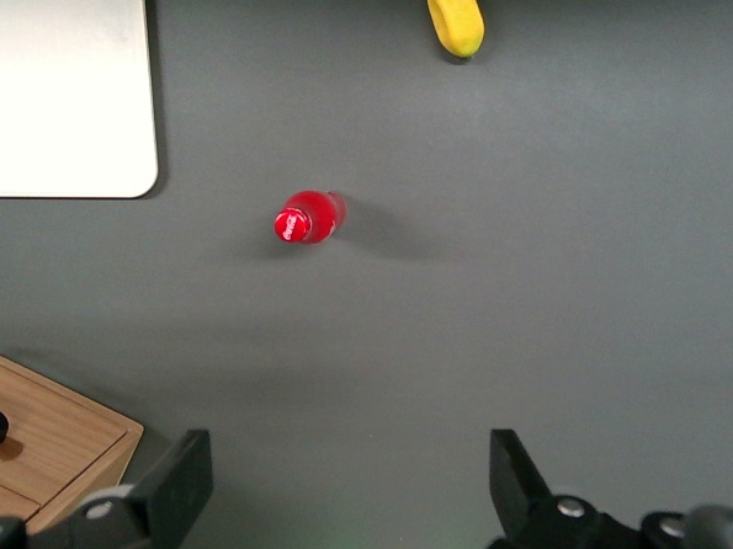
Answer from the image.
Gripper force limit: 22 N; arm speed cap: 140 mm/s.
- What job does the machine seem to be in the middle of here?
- Possibly getting ready to pick something up
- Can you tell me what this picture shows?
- It's a view down onto a grey surface with a small red bottle in the middle, a yellow object that looks like a banana at the top, a white panel and a wooden box-like piece at the left, and two black gripper fingers at the bottom.
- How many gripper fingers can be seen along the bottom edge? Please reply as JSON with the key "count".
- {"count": 2}
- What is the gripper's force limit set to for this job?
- 22 N
- What's the distance to the cabinet @ <49, 441> from the camera position?
- Around 541 mm
